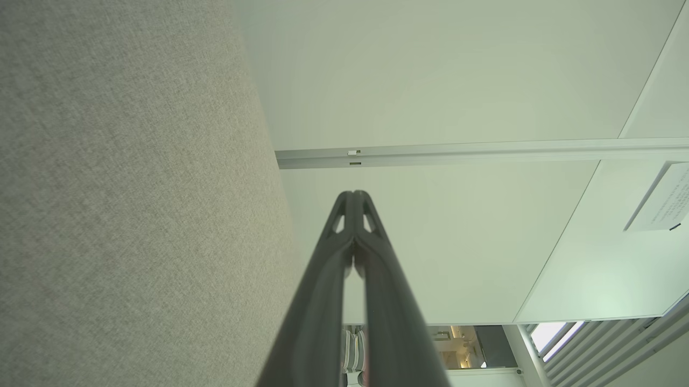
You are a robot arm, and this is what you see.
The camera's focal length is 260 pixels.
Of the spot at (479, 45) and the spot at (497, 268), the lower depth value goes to the spot at (479, 45).
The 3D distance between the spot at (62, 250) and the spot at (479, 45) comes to 72.6 cm.
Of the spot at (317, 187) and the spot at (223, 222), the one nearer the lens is the spot at (223, 222).
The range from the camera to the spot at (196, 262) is 21.9 cm.
